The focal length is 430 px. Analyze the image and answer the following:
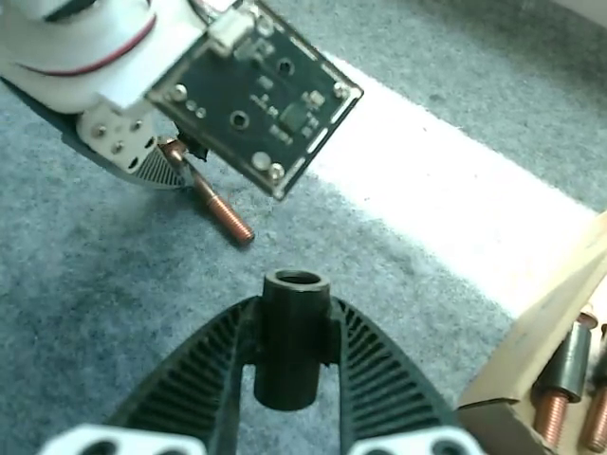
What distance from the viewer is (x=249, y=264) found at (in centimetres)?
21.5

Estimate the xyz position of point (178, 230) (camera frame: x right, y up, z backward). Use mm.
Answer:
(-70, -2, -219)

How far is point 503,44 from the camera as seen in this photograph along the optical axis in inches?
12.87

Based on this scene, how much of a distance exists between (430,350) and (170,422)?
0.505ft

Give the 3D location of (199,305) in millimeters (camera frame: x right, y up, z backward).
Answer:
(-54, -37, -203)

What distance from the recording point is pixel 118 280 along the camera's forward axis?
8.01 inches

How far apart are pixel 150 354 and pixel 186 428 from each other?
4.89 inches

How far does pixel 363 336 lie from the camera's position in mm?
107

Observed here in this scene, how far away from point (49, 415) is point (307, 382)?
12.2 centimetres

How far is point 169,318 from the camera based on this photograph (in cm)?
19.8

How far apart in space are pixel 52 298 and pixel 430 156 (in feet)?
0.71

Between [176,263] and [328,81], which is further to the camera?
[176,263]

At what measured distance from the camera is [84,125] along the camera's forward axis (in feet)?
0.47

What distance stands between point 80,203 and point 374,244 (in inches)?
6.04

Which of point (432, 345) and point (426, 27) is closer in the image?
point (432, 345)

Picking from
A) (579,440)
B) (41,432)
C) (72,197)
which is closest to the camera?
(41,432)

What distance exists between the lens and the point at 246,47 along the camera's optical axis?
0.13 metres

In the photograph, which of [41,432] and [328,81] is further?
[41,432]

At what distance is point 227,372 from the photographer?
0.09 metres

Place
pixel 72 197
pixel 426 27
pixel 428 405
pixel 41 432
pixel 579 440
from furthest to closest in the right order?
pixel 426 27, pixel 72 197, pixel 579 440, pixel 41 432, pixel 428 405

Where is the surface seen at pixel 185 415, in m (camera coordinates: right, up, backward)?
(-0.024, -0.035, -0.080)

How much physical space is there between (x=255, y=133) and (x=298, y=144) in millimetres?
13

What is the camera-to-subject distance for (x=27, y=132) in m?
0.23
